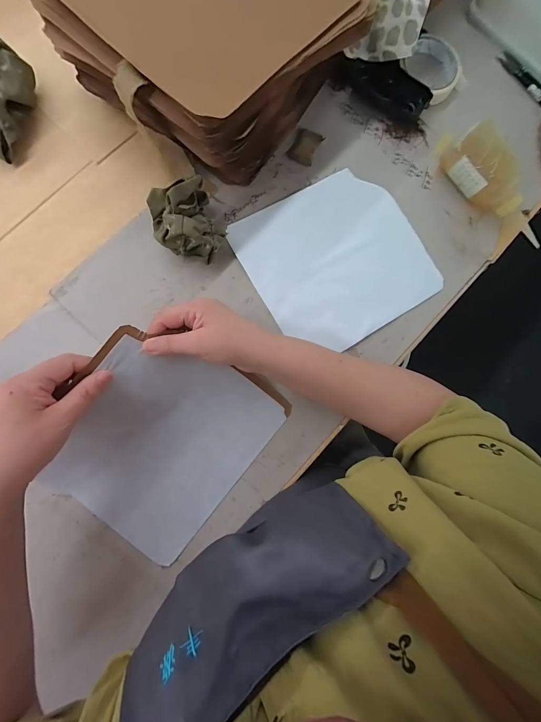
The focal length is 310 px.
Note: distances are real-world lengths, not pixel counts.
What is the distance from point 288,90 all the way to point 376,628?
1.623 ft

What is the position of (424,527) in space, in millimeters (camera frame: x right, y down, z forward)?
(105, 113, 206)

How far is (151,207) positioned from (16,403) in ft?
0.784

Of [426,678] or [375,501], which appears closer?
[426,678]

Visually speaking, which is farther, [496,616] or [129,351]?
[129,351]

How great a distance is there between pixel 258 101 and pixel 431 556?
419 mm

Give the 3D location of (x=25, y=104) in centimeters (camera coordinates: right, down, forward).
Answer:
(-28.5, -29.9, 36.4)

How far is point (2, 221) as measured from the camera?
1.230 feet

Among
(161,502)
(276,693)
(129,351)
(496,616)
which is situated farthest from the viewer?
(161,502)

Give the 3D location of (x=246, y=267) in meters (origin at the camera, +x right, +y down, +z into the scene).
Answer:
(-0.030, -0.120, 0.392)

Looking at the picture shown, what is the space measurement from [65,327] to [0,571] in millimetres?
243

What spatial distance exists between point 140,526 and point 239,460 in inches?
5.33

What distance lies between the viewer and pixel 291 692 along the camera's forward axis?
0.190 meters

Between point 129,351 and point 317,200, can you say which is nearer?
point 129,351

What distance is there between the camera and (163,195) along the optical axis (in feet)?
1.114

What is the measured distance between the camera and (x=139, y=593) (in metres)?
0.352

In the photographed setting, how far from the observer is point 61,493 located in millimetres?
356

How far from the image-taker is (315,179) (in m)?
0.412

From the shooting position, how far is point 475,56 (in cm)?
43.7

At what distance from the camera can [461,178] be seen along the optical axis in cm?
39.7

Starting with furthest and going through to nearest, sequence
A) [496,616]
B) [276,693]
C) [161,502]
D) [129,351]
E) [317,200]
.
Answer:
[317,200], [161,502], [129,351], [276,693], [496,616]

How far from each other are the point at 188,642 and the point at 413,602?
16.5 cm

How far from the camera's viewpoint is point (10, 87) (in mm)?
348
